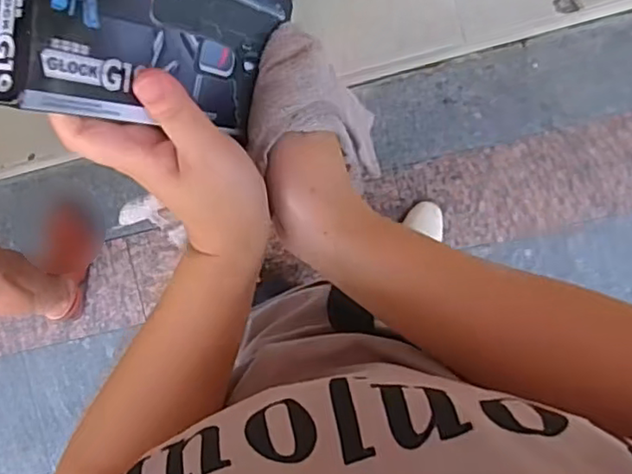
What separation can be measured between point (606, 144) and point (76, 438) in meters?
1.315

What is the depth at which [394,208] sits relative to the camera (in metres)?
1.387

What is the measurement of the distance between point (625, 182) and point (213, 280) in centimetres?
127.7

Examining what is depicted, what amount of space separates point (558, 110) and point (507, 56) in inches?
5.95

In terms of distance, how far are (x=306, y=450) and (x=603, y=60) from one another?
4.403 ft

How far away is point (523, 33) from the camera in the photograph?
4.009 ft

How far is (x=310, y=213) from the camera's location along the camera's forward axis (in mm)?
341

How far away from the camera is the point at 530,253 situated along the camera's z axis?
1392 millimetres

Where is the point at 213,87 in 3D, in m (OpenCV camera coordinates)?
(-0.056, -0.079, 0.320)

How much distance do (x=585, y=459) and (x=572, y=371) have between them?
0.287ft

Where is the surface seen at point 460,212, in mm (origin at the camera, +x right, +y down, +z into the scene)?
(285, -53, 1398)

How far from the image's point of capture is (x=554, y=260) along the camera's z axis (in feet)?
4.584

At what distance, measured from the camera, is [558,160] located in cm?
140.7

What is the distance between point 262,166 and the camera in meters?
0.338

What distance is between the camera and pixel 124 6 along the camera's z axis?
0.844 ft

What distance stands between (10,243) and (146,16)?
1.266 meters

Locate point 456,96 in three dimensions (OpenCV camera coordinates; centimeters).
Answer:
(28.0, -30.1, 140.6)

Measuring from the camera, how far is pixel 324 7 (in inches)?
46.70
